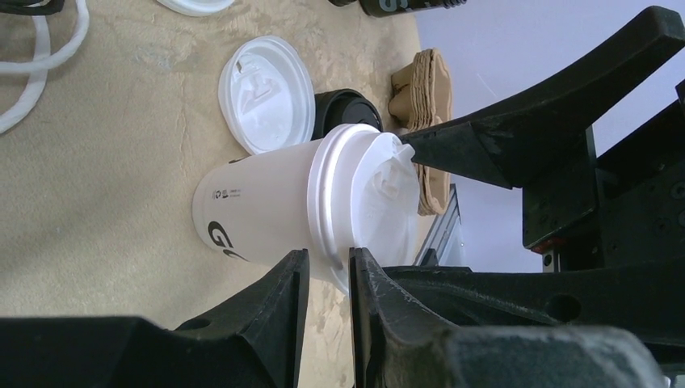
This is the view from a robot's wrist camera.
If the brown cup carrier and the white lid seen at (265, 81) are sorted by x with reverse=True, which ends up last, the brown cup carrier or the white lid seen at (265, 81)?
the white lid
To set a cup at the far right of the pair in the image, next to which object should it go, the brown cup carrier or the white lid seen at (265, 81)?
the brown cup carrier
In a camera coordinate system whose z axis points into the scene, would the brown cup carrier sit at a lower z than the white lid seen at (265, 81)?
no
